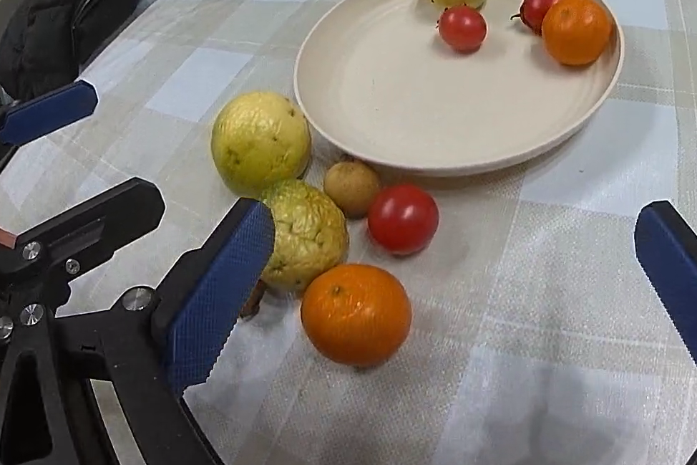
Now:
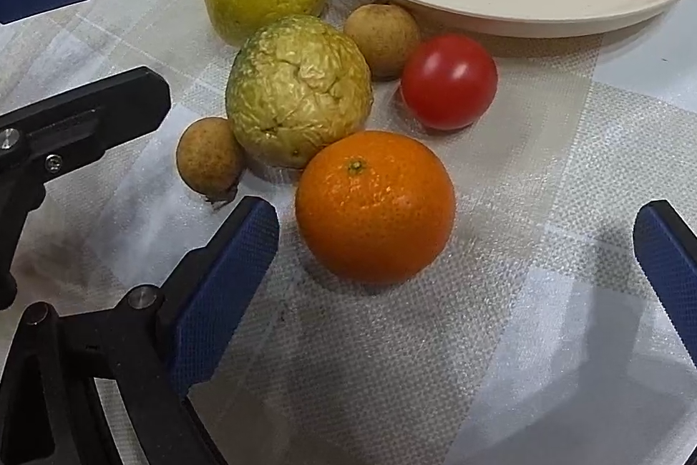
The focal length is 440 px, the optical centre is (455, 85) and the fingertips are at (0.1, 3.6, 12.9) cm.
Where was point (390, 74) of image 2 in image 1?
[360, 214]
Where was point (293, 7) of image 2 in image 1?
[283, 170]
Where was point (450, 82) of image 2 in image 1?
[401, 221]
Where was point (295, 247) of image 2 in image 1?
[305, 345]
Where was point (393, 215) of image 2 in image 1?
[363, 321]
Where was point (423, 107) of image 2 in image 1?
[385, 240]
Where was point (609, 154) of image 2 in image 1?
[532, 257]
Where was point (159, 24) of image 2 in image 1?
[177, 176]
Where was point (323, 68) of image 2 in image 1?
[309, 224]
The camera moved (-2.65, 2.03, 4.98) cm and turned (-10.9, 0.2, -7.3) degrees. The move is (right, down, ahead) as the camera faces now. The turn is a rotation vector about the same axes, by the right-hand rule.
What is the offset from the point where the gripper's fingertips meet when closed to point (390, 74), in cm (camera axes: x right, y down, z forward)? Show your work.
Match in image 1: (360, 214)
Lens distortion: too large to triangulate
Depth by eye ≈ 15.4 cm
Right of the camera = (x − centre x) × depth / focal length = (390 − 455) × 15.4 / 440 = -2.3 cm
Down from the camera = (y − centre y) × depth / focal length = (74 − 85) × 15.4 / 440 = -0.4 cm
From the fingertips = (right, down, depth) − fingertips = (-2.3, -0.4, 15.4) − (0.1, 3.6, 12.9) = (-2.4, -4.0, 2.5) cm
Between the fingers? no
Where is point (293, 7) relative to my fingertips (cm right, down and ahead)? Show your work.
Match in image 1: (283, 170)
Lens distortion: too large to triangulate
Depth by eye ≈ 15.0 cm
Right of the camera ≈ -5.9 cm
Down from the camera ≈ -2.8 cm
From the fingertips = (right, down, depth) − fingertips = (-5.9, -2.8, 15.0) − (0.1, 3.6, 12.9) = (-6.0, -6.4, 2.1) cm
Between the fingers? no
